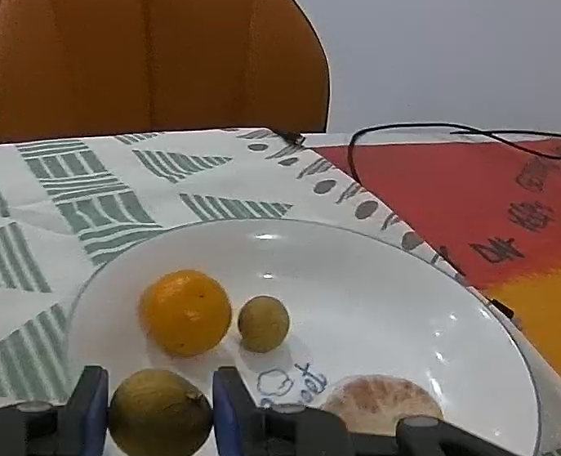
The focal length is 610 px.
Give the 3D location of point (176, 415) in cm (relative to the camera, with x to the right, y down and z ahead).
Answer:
(-2.2, 4.1, 12.8)

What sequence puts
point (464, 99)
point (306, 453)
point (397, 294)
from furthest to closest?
point (464, 99) → point (397, 294) → point (306, 453)

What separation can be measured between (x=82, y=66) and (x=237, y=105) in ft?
0.75

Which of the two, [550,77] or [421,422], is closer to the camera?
[421,422]

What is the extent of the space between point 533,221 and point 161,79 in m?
0.49

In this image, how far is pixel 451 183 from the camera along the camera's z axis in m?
0.55

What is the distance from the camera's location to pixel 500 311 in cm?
36.5

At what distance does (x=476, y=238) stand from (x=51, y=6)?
50.9 cm

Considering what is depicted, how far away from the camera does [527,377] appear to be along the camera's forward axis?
0.26 meters

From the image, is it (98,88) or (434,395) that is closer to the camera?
(434,395)

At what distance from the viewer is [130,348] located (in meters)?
0.25

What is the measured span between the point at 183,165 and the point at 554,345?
0.30 m

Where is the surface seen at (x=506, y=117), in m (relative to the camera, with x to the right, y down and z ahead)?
(0.373, -0.176, 0.932)

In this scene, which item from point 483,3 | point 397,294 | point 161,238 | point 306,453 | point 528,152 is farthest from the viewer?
point 483,3

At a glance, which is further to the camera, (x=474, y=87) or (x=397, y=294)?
(x=474, y=87)

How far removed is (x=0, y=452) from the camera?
0.253ft

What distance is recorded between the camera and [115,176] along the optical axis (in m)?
0.43

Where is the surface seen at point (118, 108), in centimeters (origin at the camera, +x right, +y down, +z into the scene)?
(-19.7, -14.9, 72.4)

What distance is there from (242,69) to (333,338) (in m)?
0.57

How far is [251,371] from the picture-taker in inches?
10.90

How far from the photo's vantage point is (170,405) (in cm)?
12.9

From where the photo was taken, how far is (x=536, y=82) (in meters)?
0.87

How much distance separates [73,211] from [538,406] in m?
0.29
